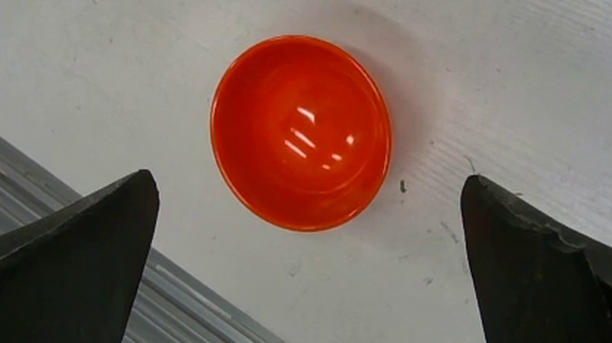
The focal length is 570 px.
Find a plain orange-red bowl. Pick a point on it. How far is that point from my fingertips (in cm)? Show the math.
Where the fingertips would meet: pixel (307, 189), depth ~ 14.9 cm
Plain orange-red bowl: pixel (300, 120), depth ~ 34.8 cm
Forward = object depth - fingertip depth = 34.8 - 14.9 = 19.9 cm
Right of the fingertips ~ -1.3 cm
Down from the fingertips ~ -2.0 cm
Total distance = sqrt(forward**2 + right**2 + down**2) = sqrt(19.9**2 + (-1.3)**2 + (-2.0)**2) = 20.0 cm
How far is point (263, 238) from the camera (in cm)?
40.9
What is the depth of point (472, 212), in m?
0.141
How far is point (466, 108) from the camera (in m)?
0.338
